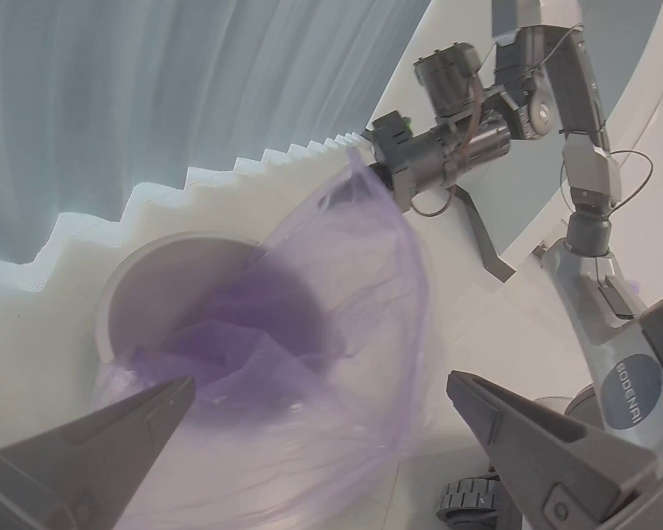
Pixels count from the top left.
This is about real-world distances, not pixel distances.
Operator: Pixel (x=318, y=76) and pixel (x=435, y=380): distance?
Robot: From pixel (x=318, y=76) to pixel (x=435, y=380) it is 110.4 centimetres.
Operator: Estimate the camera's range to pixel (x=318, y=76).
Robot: From where the picture was taken, pixel (x=318, y=76) is about 91.4 centimetres away.
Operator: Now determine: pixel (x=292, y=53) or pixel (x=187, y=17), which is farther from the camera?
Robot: Seen from the camera, of pixel (x=292, y=53) and pixel (x=187, y=17) the further one is pixel (x=292, y=53).
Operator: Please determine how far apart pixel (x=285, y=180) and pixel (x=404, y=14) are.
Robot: Taking depth into account, pixel (x=285, y=180) and pixel (x=404, y=14) are 133.3 centimetres apart.
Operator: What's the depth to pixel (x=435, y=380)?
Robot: Pixel (x=435, y=380) sits 59.8 centimetres from the camera.
